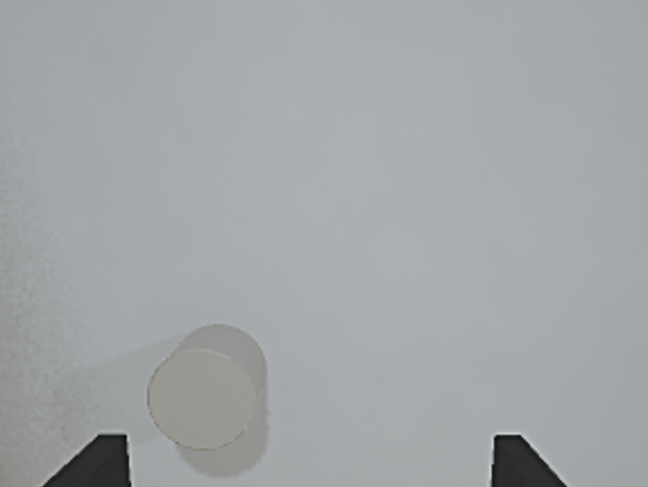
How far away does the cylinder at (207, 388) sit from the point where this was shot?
I'd say 17.0 centimetres.
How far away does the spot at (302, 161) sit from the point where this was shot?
I'd say 19.4 centimetres.
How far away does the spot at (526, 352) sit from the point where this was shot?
I'd say 19.9 centimetres.
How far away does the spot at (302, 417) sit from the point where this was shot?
I'd say 20.3 centimetres.
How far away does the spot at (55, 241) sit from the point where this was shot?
I'd say 19.8 centimetres.
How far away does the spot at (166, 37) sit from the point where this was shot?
I'd say 19.1 centimetres.
